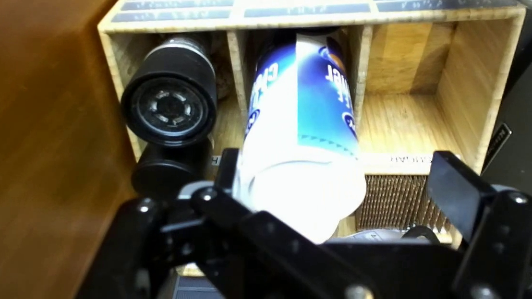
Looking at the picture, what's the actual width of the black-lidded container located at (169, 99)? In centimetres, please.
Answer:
5.6
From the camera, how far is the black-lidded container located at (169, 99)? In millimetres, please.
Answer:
224
